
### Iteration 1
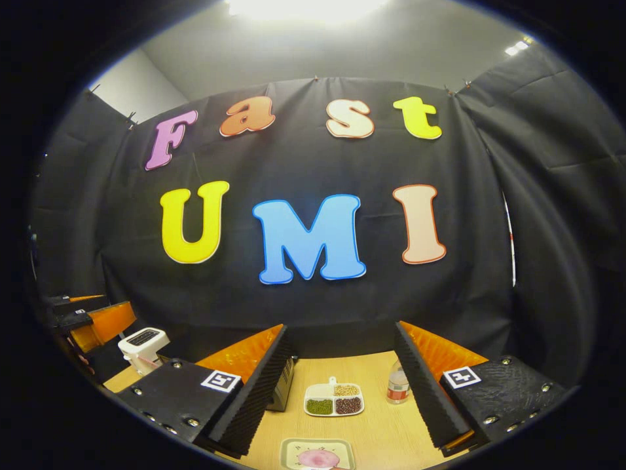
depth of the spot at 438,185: 59 centimetres.

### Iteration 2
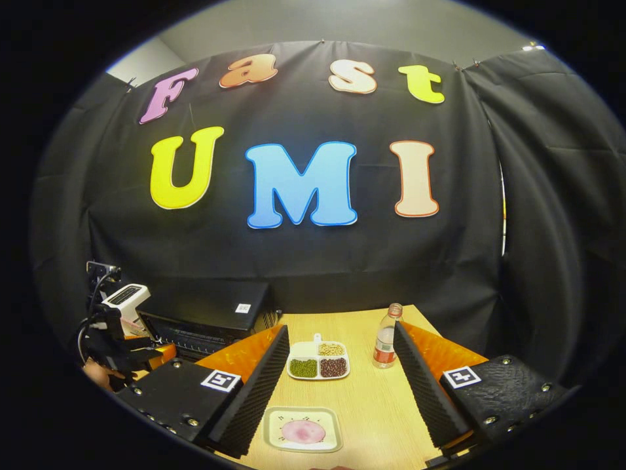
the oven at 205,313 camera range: 39 centimetres.

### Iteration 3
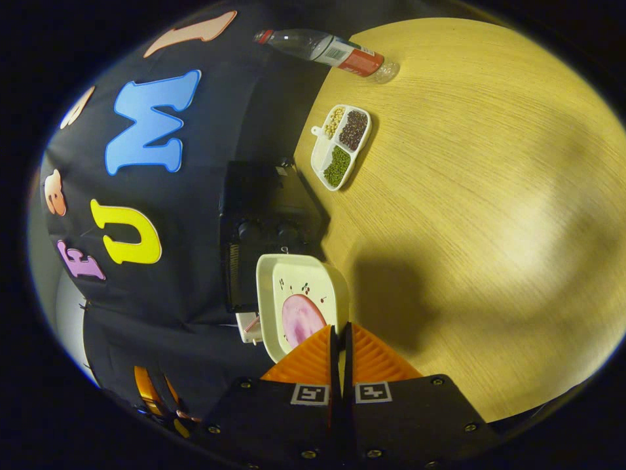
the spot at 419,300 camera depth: 20 centimetres.
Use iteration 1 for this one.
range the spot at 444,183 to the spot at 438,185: 3 centimetres.
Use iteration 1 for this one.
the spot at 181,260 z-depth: 64 centimetres.
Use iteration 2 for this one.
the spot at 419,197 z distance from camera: 58 centimetres.
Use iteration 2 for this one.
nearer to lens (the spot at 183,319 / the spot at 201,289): The spot at 183,319.
